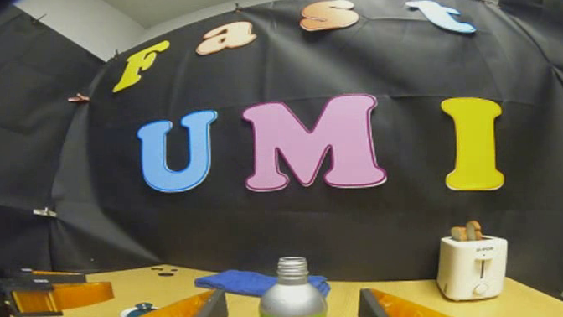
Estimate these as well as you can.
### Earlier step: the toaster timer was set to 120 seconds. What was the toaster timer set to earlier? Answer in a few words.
120 seconds

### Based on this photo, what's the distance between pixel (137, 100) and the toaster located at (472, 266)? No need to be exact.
about 114 cm

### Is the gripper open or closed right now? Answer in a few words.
It is open.

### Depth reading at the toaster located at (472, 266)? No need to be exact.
about 36 cm

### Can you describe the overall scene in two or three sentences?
A light wooden table stands in front of a black backdrop decorated with large cut-out letters. On the table are a white toaster with bread sticking out, a blue cloth and a silver-topped bottle near the camera. Orange gripper fingers are visible along the bottom edge.

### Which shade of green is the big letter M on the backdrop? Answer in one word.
Pink

